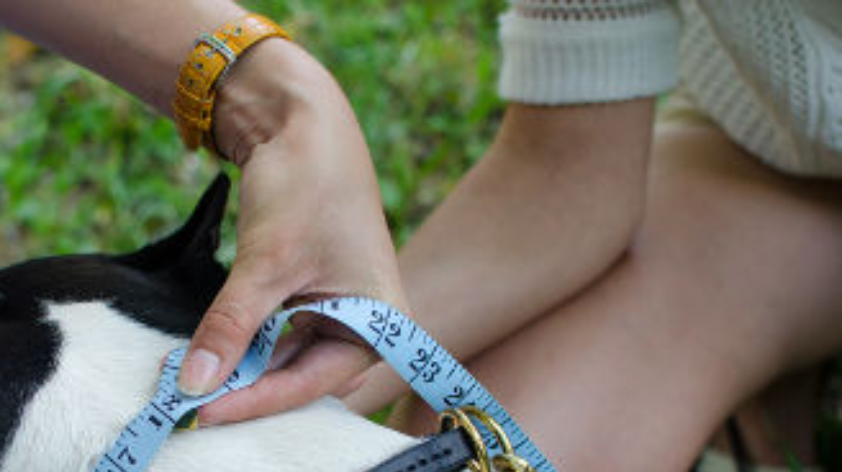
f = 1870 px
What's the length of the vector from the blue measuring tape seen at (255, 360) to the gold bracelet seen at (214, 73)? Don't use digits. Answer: sixteen centimetres
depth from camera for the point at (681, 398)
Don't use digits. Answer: ninety-nine centimetres
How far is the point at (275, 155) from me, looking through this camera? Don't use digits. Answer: eighty-one centimetres
